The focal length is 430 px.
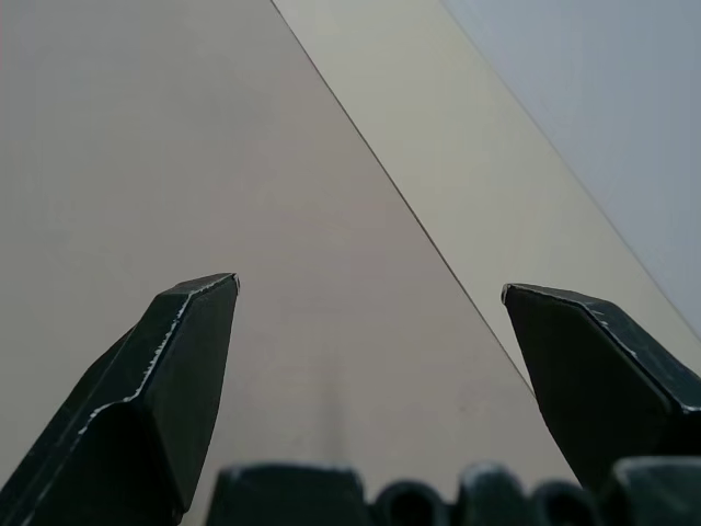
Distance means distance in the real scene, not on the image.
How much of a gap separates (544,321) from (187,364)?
0.066m

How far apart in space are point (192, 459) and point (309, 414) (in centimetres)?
15.1

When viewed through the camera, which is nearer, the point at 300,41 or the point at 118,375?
the point at 118,375

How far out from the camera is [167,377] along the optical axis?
0.062 m

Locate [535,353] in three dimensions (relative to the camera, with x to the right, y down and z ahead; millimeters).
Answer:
(39, 19, 89)

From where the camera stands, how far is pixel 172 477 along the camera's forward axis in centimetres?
6.3

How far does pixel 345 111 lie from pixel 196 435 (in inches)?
13.94

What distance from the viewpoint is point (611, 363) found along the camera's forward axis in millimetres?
65

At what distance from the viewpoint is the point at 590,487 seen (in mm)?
71

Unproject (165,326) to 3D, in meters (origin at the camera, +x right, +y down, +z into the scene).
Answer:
(-0.028, 0.010, 0.067)

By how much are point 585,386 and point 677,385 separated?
15 mm

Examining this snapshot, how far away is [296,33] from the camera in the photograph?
402 mm

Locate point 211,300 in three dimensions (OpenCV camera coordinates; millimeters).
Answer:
(-26, 7, 83)

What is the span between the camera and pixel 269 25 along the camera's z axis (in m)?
0.385

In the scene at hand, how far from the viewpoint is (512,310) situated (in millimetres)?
99

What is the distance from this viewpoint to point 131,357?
0.061 meters

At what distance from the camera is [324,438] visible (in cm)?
21.3

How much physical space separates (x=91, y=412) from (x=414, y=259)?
11.44 inches

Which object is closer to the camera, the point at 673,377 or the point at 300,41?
the point at 673,377

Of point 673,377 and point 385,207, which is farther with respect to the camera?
point 385,207

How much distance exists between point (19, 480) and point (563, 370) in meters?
0.083
